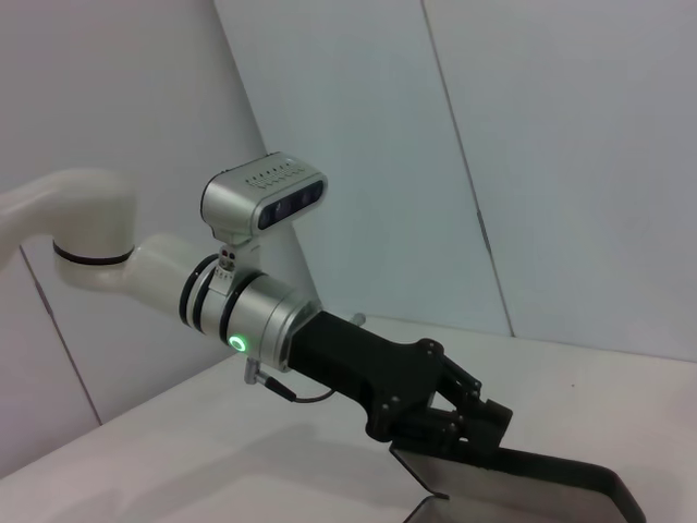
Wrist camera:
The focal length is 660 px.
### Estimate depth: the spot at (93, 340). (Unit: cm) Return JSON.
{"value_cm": 91.0}

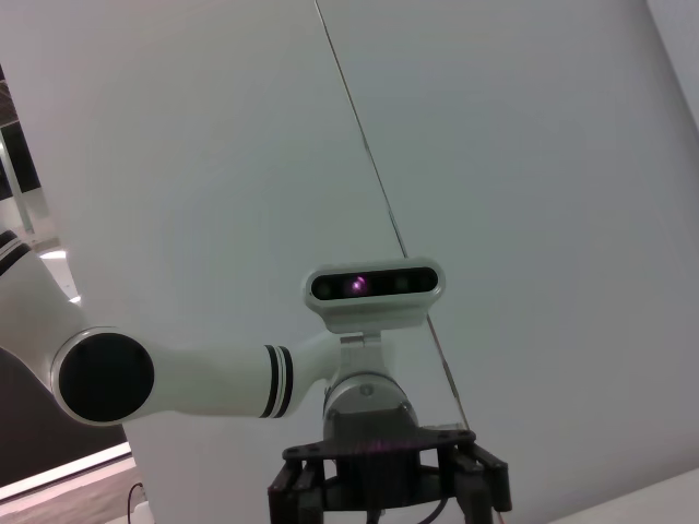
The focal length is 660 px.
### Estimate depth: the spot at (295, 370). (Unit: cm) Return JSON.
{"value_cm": 53.1}

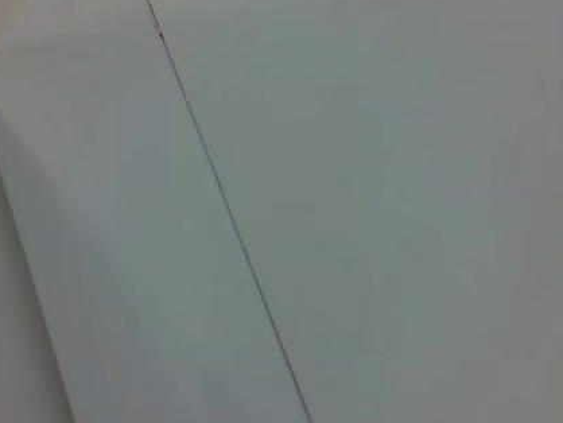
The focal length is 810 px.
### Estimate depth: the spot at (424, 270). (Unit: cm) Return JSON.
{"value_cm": 62.3}

